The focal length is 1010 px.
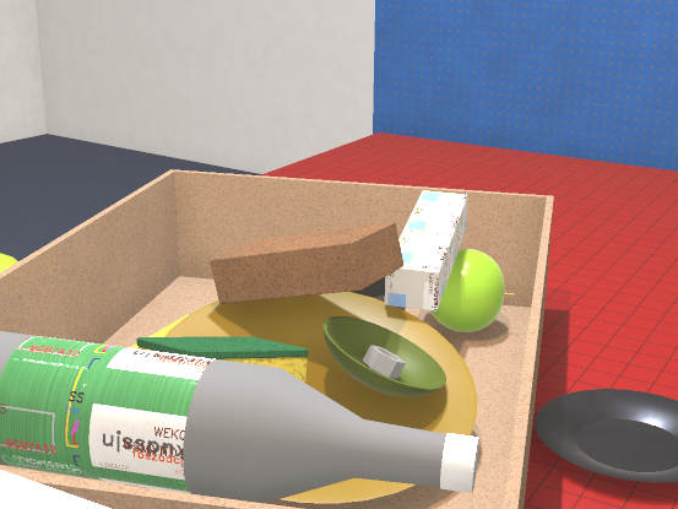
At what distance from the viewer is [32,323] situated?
0.806m

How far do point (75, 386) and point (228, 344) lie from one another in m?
0.172

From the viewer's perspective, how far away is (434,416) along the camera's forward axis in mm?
734

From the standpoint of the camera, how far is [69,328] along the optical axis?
0.867 m

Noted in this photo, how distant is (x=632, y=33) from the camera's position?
62.45 inches

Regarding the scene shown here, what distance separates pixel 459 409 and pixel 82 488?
33.1 cm

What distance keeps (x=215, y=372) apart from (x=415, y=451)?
11.6 cm

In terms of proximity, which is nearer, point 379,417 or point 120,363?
point 120,363

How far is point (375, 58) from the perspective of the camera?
5.992 ft

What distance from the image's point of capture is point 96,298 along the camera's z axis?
0.913m

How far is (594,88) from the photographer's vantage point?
5.382 ft

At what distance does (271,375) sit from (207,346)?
0.145 metres

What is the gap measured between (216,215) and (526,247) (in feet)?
1.069

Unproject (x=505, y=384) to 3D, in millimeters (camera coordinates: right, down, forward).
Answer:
(142, 111, 857)

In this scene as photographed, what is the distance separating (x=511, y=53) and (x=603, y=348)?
34.25 inches

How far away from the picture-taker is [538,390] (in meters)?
0.853

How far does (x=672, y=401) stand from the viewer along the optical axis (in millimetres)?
802

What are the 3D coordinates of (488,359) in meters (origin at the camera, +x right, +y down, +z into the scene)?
(0.134, 0.095, 0.905)

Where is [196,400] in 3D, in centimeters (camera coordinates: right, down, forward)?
(-7.5, 7.7, 53.8)
